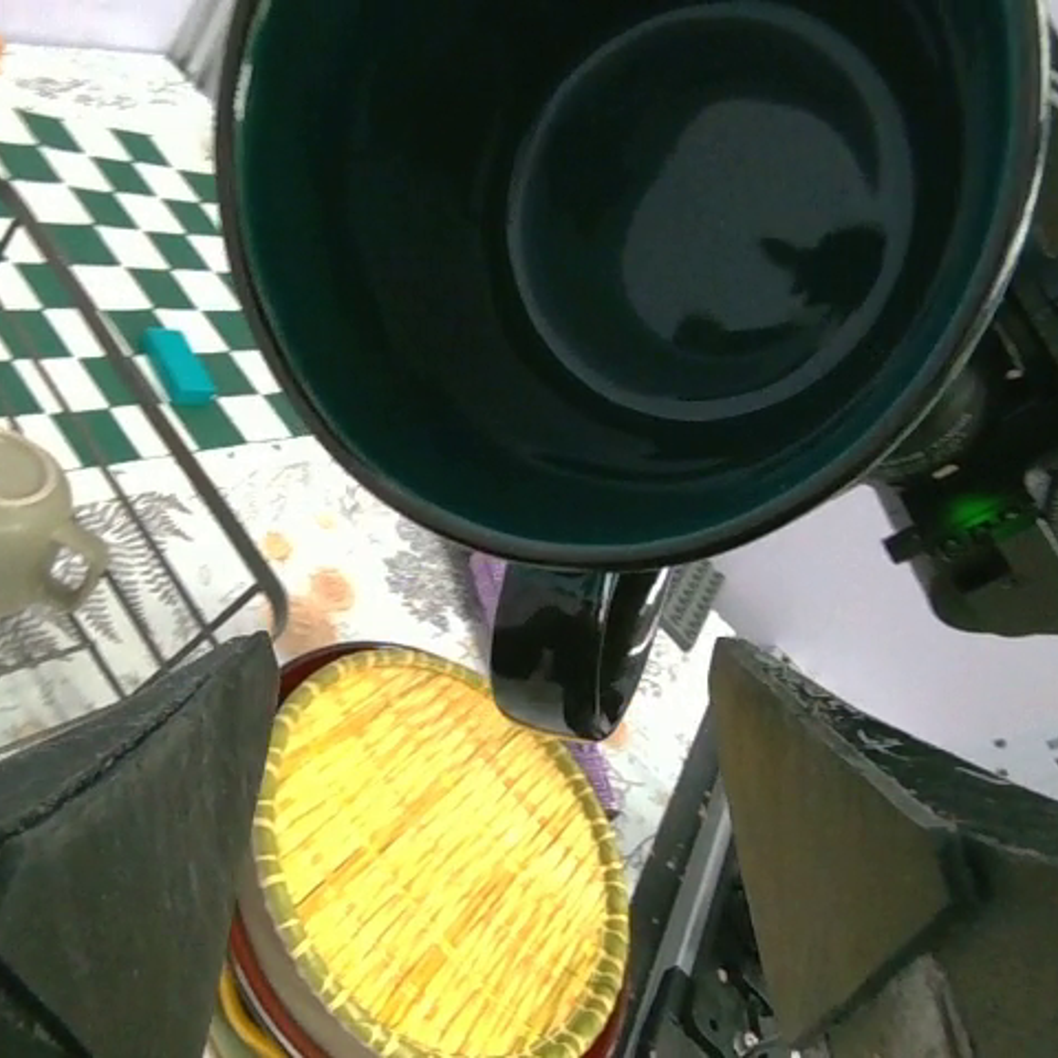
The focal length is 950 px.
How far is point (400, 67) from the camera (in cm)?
13.2
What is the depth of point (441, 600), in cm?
59.2
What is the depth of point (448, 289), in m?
0.14
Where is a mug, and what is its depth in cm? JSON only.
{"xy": [629, 230], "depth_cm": 14.6}
